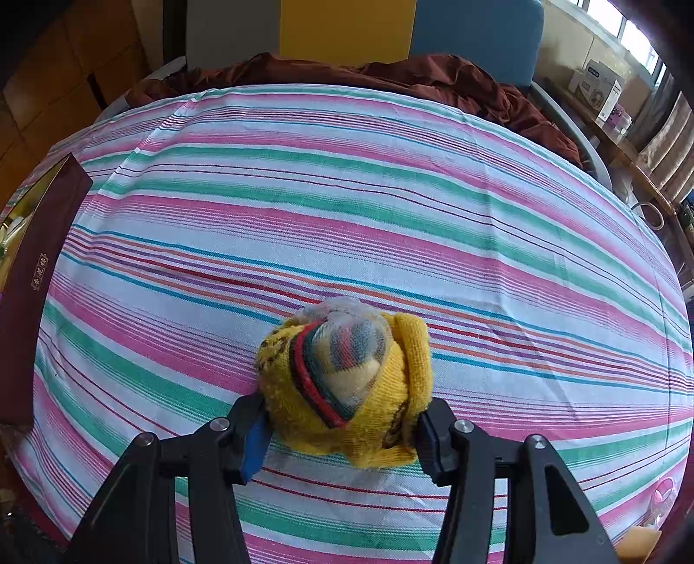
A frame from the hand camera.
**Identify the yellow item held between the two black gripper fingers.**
It is a bundled-up piece of yellow fabric with a multicoloured striped patch, possibly a rolled sock.

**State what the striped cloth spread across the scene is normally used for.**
Covering a bed or table.

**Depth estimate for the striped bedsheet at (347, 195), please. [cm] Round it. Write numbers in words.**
seventeen centimetres

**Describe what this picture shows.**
Two black gripper fingers hold a bundle of yellow fabric over a surface covered with a white cloth striped in pink, green, blue and red, with a dark brown box at the left and a crumpled brown cloth at the far edge.

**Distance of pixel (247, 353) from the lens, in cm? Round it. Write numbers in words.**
twelve centimetres

